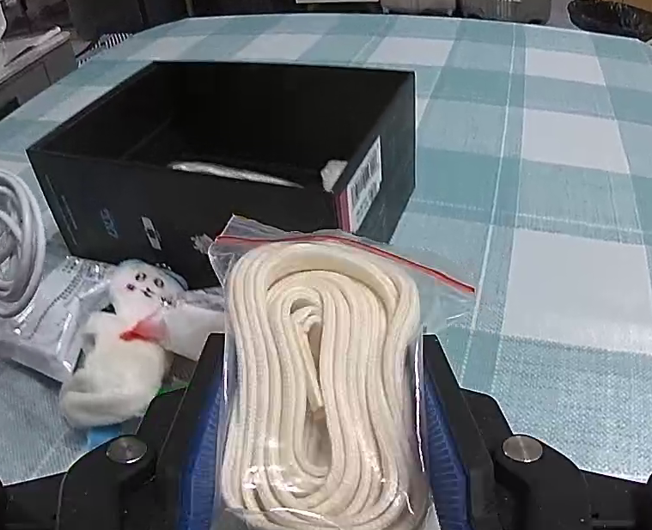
Which one is more in the foreground, the surface at x=321, y=9 or the surface at x=507, y=235? -> surface at x=507, y=235
Between the surface at x=416, y=238 and the surface at x=576, y=293, what's the distance? I need it in cm. A rough figure will do. -> 9
How far from the camera would you say the surface at x=110, y=471 is? I need it in cm. A rough figure will do. -> 7
Does the surface at x=576, y=293 or the surface at x=641, y=504 sit farther from the camera? -> surface at x=576, y=293
